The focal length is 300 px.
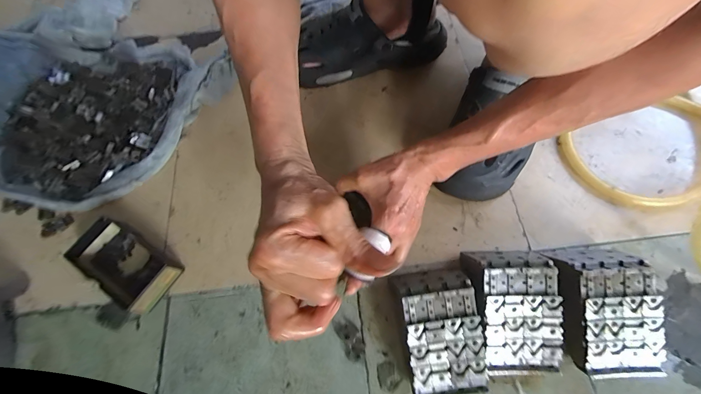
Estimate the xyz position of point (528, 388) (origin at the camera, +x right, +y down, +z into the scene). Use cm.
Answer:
(20.1, 21.7, 33.7)

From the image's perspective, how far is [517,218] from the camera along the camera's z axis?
413 millimetres

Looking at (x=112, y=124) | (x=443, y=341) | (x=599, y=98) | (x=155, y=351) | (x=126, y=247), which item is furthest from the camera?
(x=112, y=124)

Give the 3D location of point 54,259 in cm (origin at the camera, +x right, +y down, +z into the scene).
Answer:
(-43.3, 9.2, 43.8)

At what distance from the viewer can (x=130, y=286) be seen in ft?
1.313

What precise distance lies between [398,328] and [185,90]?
0.483 meters

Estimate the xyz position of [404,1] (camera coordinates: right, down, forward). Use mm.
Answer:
(81, -293, 447)

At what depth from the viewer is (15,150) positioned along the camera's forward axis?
49.6cm

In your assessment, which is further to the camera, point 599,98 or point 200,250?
point 200,250

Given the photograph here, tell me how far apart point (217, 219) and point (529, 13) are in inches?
17.19

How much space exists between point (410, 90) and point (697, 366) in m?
0.511

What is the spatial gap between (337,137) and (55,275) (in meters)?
0.452

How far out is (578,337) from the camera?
0.323m

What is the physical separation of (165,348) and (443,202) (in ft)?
1.354

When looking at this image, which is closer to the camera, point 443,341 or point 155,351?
point 443,341

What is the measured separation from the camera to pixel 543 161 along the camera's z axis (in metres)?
0.441

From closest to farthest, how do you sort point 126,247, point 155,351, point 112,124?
point 155,351
point 126,247
point 112,124

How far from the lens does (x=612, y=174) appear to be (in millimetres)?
431

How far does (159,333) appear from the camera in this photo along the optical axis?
1.266ft

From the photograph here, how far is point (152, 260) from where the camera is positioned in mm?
421

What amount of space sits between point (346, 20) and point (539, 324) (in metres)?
0.479

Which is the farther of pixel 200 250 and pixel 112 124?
pixel 112 124

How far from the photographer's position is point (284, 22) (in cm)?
25.7
